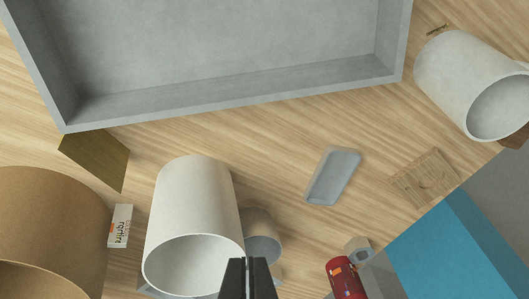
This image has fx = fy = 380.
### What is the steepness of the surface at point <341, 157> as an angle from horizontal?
0°

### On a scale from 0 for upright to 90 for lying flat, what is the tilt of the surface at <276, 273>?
0°

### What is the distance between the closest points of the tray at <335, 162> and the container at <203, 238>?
9.6 centimetres

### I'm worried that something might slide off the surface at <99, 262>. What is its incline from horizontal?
89°

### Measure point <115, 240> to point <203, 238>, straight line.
9.8 centimetres

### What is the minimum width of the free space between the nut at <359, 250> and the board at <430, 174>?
8.4 centimetres

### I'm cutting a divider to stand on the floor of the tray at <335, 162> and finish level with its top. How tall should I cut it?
0.8 centimetres

